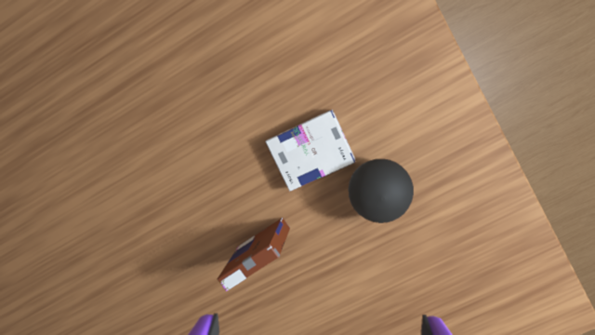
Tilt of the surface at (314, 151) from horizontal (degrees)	0 degrees
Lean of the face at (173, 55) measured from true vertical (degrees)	90 degrees
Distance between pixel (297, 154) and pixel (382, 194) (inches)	3.5 inches
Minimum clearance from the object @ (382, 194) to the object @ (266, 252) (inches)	2.7 inches
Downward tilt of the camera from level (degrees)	78 degrees
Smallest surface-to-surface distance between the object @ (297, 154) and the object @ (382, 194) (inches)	0.2 inches
